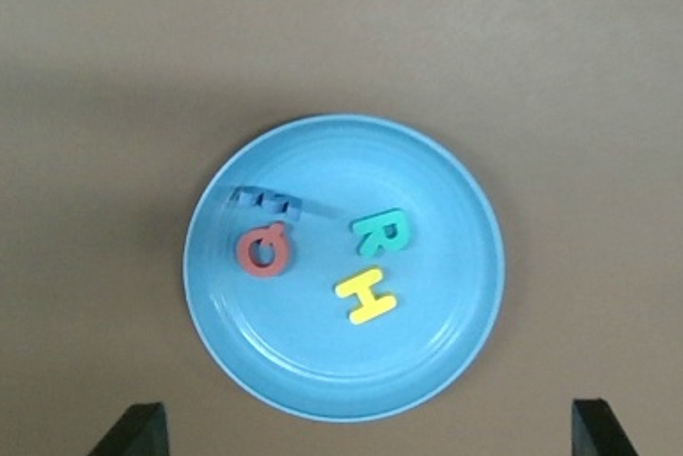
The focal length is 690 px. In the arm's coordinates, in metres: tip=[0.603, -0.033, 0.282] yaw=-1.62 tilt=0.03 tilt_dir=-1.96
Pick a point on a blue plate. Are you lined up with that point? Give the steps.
Blue plate: at (325, 345)
Going straight down, the gripper lands at: (382, 200)
Gap right in the image ≈ -0.038 m
Gap up in the image ≈ -0.095 m
Image right, in the arm's axes = (cos(yaw), sin(yaw)) = (cos(-1.62), sin(-1.62)) = (-0.049, -0.999)
Image up, in the arm's axes = (-sin(yaw), cos(yaw)) = (0.999, -0.049)
Move = gap right · image right + gap up · image up = -0.038 · (-0.049, -0.999) + (-0.095) · (0.999, -0.049) = (-0.093, 0.043) m
Target = tip + move = (0.603, -0.033) + (-0.093, 0.043) = (0.510, 0.010) m
Distance to move = √((-0.093)² + 0.043²) = 0.102 m
Lined up (within 0.02 m)? 0.102 ≥ 0.02, so no
